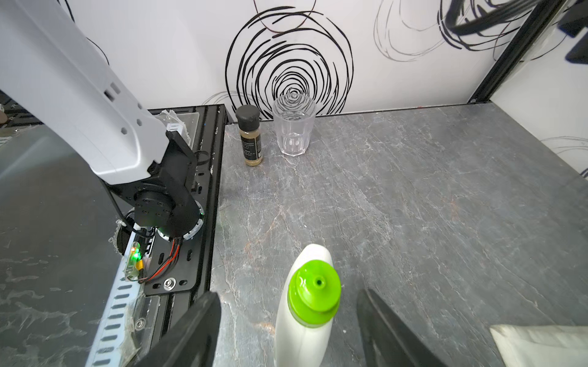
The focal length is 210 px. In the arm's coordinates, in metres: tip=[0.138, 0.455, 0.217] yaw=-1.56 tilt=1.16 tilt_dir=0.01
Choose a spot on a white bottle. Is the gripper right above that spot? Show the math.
White bottle: at (311, 293)
Spot straight below the gripper: (288, 307)
Gap right in the image ~ 0.010 m
Gap up in the image ~ 0.003 m
Image right, in the arm's axes = (cos(yaw), sin(yaw)) = (cos(-1.56), sin(-1.56)) = (0.011, -1.000)
Image up, in the arm's axes = (-sin(yaw), cos(yaw)) = (1.000, 0.011)
Move = gap right * image right + gap up * image up = 0.010 * (0.011, -1.000) + 0.003 * (1.000, 0.011) = (0.003, -0.010) m
New position = tip + move = (0.138, 0.455) + (0.003, -0.010) = (0.141, 0.445) m
Length of the move = sqrt(0.003**2 + (-0.010)**2) = 0.010 m
Lined up (within 0.02 m)? 0.010 < 0.02, so yes
